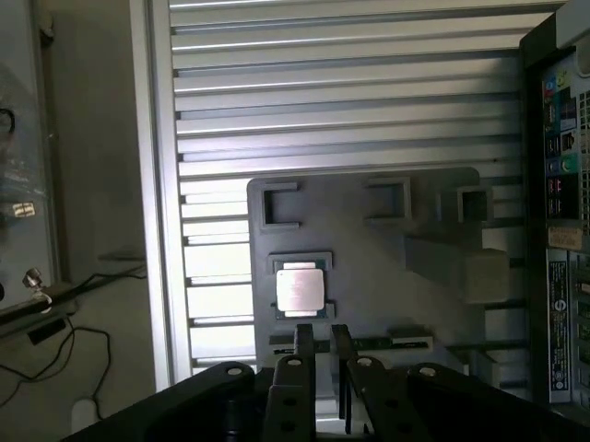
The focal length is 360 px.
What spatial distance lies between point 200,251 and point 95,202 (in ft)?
3.230

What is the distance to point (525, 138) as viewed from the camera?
323 mm

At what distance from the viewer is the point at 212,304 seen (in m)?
0.346

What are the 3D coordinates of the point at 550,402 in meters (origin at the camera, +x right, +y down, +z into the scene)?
(0.234, 0.163, 0.328)

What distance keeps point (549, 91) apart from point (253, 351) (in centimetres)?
35.0

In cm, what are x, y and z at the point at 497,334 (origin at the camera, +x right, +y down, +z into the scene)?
(19.4, 10.5, 34.3)

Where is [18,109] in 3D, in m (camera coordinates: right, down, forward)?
(-0.792, -0.334, 1.030)

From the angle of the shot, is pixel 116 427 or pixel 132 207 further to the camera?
pixel 132 207

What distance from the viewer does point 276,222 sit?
13.25 inches

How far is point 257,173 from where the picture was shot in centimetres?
34.2

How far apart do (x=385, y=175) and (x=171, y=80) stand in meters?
0.220

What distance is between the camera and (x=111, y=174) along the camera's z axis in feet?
3.782

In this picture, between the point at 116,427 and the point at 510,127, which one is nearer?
the point at 116,427

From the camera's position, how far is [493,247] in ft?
1.121

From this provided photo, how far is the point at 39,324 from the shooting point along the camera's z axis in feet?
3.787

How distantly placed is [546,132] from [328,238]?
212mm

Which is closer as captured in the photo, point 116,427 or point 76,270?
point 116,427

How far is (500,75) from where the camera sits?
1.094 ft

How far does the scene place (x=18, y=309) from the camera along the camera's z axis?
0.403 m

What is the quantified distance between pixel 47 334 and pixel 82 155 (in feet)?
1.968

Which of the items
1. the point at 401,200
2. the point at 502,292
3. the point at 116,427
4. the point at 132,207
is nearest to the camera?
the point at 116,427

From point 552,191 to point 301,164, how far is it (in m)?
0.220

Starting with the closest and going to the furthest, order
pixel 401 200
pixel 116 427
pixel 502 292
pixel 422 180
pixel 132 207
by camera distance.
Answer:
pixel 116 427, pixel 502 292, pixel 401 200, pixel 422 180, pixel 132 207
